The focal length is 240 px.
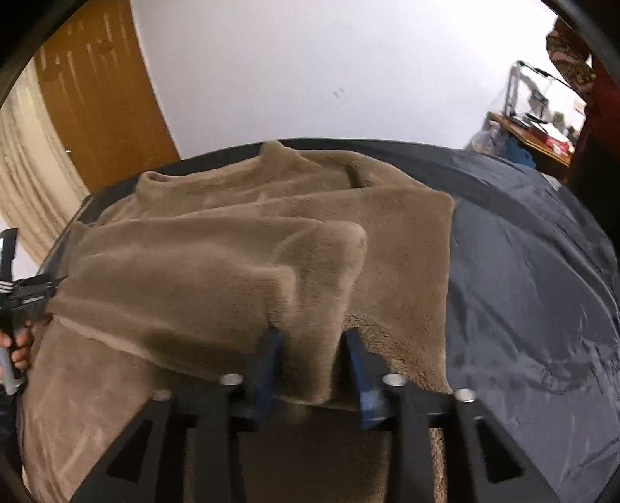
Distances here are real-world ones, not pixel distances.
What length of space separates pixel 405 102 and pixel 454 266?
1.284 metres

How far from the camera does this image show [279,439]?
5.61 inches

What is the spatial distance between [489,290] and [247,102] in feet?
5.026

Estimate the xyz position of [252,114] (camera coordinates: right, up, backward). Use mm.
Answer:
(-378, 958, -1216)

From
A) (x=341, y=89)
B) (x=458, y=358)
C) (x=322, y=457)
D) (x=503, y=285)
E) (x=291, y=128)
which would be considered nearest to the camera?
(x=322, y=457)

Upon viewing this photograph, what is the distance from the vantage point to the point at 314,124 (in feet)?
4.023

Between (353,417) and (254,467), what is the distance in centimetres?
8.5

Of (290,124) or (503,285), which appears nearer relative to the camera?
(503,285)

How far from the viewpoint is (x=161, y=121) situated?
1249 millimetres

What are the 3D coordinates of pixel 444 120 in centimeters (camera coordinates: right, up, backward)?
(77.8, 88.2, -105.3)

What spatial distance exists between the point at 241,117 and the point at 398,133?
96.3cm

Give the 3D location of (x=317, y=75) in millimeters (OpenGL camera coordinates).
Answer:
(24, 1081, -1001)

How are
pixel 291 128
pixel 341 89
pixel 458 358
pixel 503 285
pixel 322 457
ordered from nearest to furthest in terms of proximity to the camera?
pixel 322 457
pixel 458 358
pixel 503 285
pixel 341 89
pixel 291 128

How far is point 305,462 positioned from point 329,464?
0.017 meters

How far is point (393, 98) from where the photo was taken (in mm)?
1031

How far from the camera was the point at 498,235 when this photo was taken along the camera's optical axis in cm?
25.6

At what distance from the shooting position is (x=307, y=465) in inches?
4.94

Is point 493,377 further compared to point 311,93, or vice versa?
point 311,93

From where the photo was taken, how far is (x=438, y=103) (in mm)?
986

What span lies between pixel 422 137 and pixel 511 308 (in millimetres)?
1365

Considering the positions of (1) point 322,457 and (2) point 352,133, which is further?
(2) point 352,133

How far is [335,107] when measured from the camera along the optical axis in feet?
3.727

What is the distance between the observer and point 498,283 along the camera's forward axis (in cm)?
20.9
